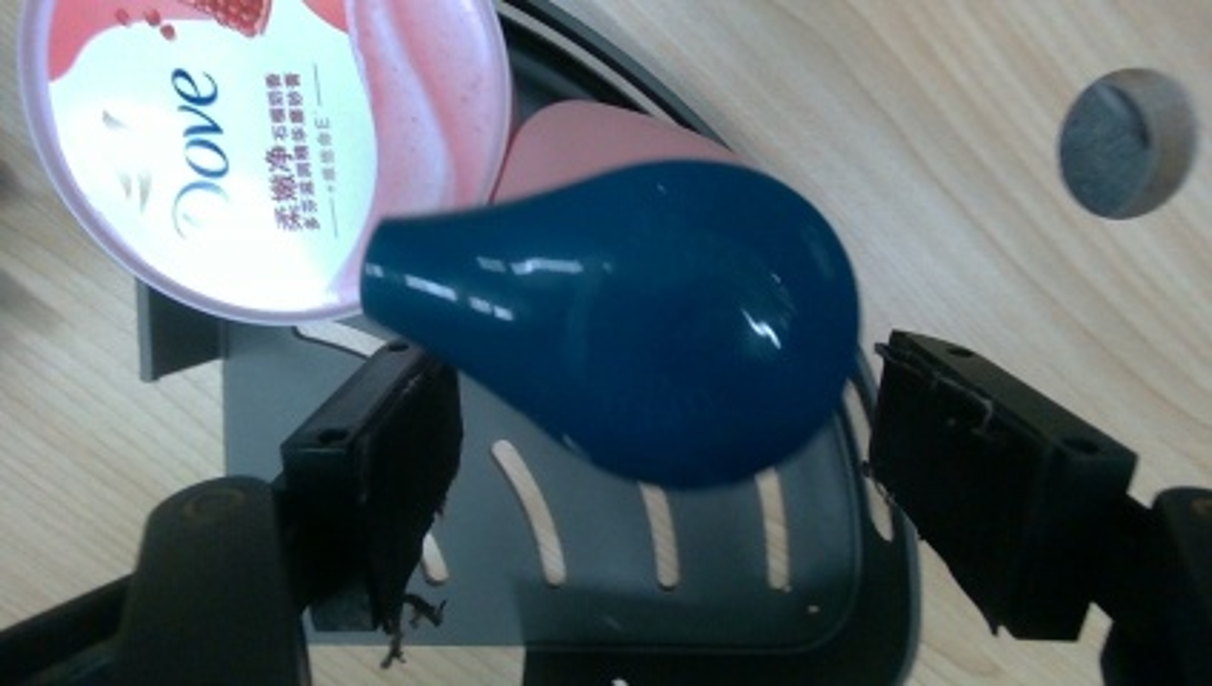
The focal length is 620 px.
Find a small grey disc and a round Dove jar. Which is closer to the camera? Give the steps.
Small grey disc: pixel (1124, 124), depth ≈ 21.7 cm
Round Dove jar: pixel (272, 141), depth ≈ 12.7 cm
Comparison: 12.7 < 21.7
Closer to the camera: round Dove jar
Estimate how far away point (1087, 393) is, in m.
0.224
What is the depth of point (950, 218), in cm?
21.1
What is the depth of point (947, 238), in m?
0.212
